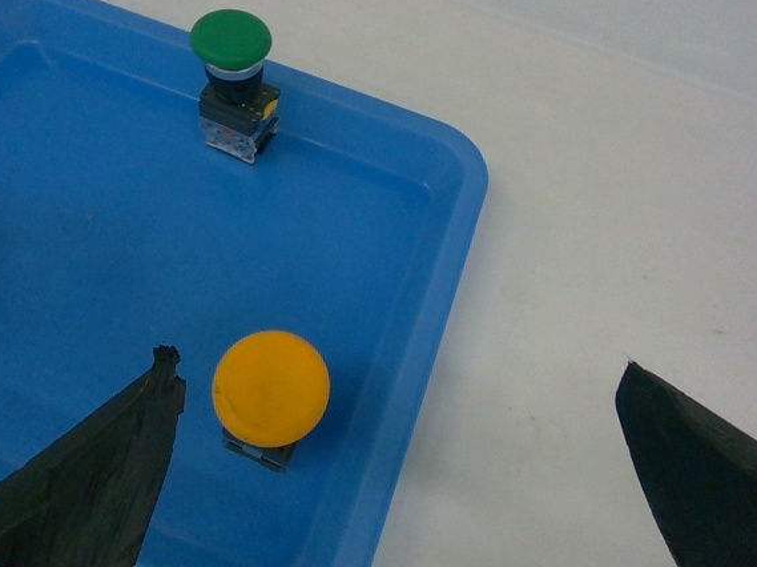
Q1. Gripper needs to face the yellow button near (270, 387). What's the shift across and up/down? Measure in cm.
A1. left by 4 centimetres, down by 5 centimetres

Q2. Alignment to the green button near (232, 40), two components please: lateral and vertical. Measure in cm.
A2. left by 7 centimetres, up by 3 centimetres

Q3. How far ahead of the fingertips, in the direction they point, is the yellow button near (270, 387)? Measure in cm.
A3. 5 centimetres

